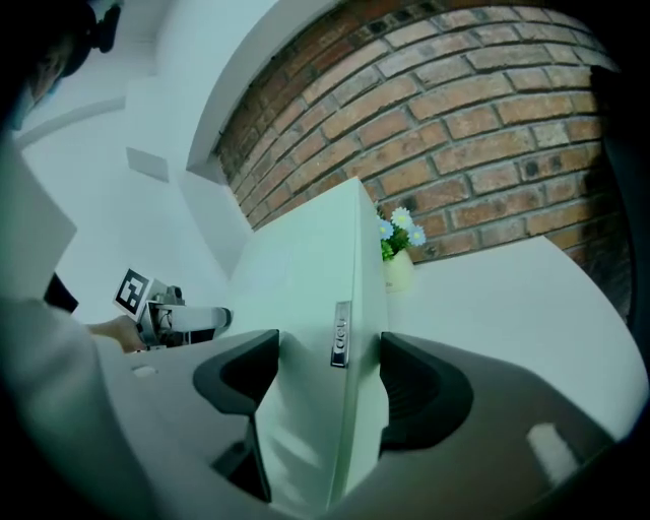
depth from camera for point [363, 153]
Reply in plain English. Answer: About 0.30 metres from the camera.
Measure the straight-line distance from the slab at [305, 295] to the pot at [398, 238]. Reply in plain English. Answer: My estimate is 0.22 metres.
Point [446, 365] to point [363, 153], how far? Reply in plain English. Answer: approx 0.37 metres
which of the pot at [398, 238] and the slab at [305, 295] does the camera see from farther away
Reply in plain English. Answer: The pot, I'd say.
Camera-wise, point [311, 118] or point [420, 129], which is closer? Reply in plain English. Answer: I'd say point [420, 129].
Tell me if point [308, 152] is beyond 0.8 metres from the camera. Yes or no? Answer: no
